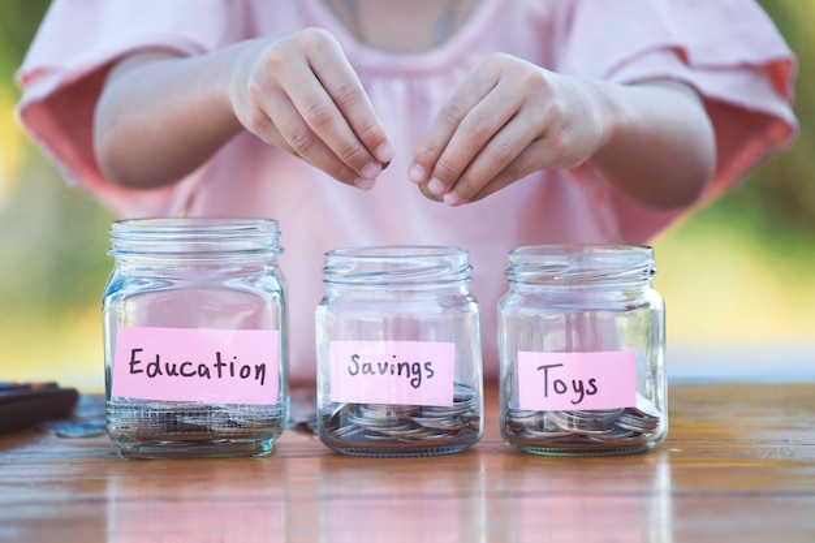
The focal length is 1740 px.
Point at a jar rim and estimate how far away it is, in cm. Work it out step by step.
Position in the image: (194, 236)
Endpoints: (110, 236), (279, 235)
Apparent span = √((279 - 110)² + (236 - 235)²) = 169 px
True span ≈ 7.2 cm
Depth = focal length · true span / apparent span = 1740 · 7.2 / 169 = 74.1 cm
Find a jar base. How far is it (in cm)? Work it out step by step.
Position in the image: (195, 448)
Endpoints: (119, 449), (271, 447)
Apparent span = √((271 - 119)² + (449 - 447)²) = 152 px
True span ≈ 6.4 cm
Depth = focal length · true span / apparent span = 1740 · 6.4 / 152 = 73.3 cm
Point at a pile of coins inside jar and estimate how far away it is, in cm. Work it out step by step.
Position in the image: (194, 419)
Endpoints: (116, 419), (281, 419)
Apparent span = 281 - 116 = 165 px
True span ≈ 6.9 cm
Depth = focal length · true span / apparent span = 1740 · 6.9 / 165 = 72.8 cm
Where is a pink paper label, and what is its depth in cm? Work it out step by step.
Position in the image: (197, 365)
Endpoints: (113, 362), (279, 366)
Apparent span = √((279 - 113)² + (366 - 362)²) = 166 px
True span ≈ 6.9 cm
Depth = focal length · true span / apparent span = 1740 · 6.9 / 166 = 72.3 cm
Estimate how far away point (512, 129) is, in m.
0.74
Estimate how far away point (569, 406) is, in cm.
71.2
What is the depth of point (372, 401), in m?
0.72
